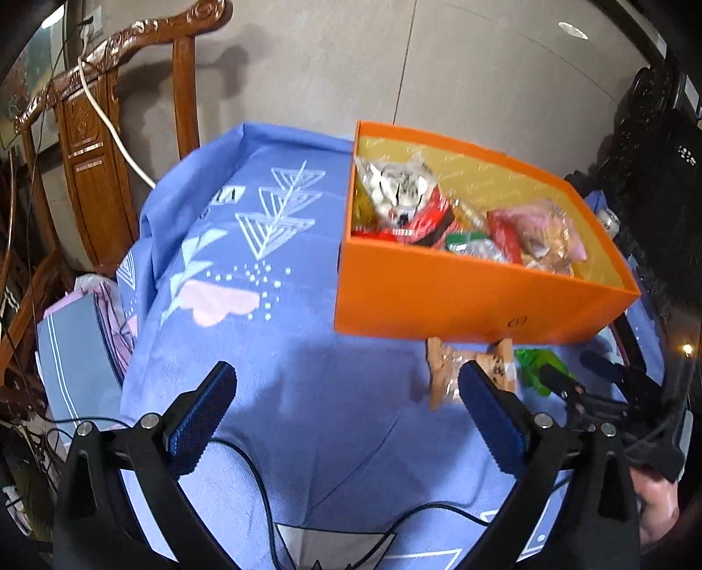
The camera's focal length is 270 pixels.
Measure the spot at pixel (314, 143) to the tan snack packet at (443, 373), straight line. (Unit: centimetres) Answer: roughly 42.5 centimeters
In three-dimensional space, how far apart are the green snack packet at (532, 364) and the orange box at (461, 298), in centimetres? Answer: roughly 13.6 centimeters
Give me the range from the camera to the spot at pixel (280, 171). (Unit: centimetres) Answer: roughly 40.0 centimeters
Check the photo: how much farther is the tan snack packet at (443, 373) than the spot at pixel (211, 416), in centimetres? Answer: roughly 12.7 centimeters
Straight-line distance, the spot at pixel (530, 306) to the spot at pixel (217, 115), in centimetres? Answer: roughly 58.4 centimeters
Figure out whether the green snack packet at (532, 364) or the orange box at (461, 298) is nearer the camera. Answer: the orange box
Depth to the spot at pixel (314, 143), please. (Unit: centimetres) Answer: roughly 43.4 centimeters
